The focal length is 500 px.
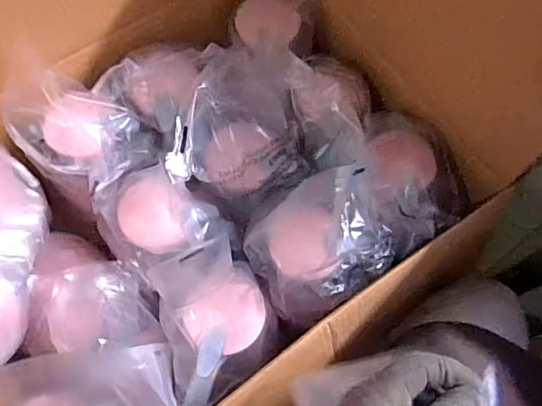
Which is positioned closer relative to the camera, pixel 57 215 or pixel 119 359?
pixel 119 359

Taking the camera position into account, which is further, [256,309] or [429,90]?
[429,90]

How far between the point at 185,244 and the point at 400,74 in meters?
0.344

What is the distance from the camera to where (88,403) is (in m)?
0.490

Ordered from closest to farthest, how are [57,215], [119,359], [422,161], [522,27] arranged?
[522,27]
[119,359]
[422,161]
[57,215]

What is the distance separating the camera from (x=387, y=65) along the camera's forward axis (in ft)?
2.116

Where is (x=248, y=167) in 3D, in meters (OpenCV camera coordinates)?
(-0.024, -0.041, 0.581)

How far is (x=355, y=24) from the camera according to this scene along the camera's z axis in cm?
64.9

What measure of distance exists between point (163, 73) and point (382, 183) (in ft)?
0.974

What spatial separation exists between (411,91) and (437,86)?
43mm

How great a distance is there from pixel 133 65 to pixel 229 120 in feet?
0.469

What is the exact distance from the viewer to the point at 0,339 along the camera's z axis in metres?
0.469

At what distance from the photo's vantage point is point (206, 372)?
52.2cm

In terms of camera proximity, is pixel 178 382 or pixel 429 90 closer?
pixel 178 382

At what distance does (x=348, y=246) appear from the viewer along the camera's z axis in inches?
19.13

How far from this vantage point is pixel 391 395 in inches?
11.29

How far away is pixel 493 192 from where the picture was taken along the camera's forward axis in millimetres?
586

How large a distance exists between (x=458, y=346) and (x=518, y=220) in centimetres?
17.5

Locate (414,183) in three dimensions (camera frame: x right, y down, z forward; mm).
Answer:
(168, -22, 571)

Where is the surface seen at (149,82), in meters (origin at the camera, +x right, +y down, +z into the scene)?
(-0.146, -0.146, 0.624)

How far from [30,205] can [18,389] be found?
0.574 feet

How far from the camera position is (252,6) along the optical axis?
0.696 m

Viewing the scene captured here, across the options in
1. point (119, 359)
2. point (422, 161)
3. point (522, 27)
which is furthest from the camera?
point (422, 161)
